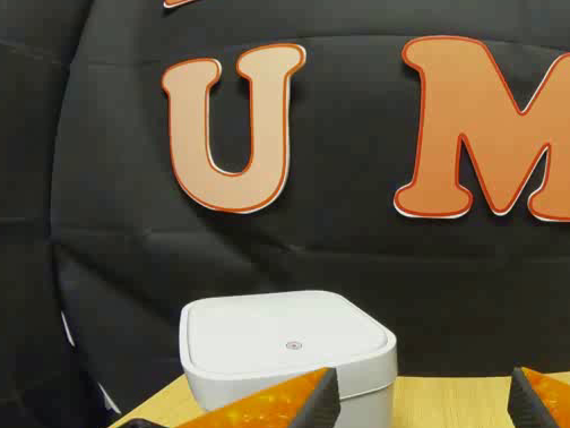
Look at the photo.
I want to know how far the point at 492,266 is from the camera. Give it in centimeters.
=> 49.7 cm.
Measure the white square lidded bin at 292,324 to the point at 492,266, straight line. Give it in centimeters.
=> 33.7 cm.
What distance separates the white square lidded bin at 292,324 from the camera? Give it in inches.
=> 15.8 in.
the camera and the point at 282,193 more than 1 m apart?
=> No.
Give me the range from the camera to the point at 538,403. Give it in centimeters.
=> 8.5 cm.
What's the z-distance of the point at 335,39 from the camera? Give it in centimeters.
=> 54.2 cm.
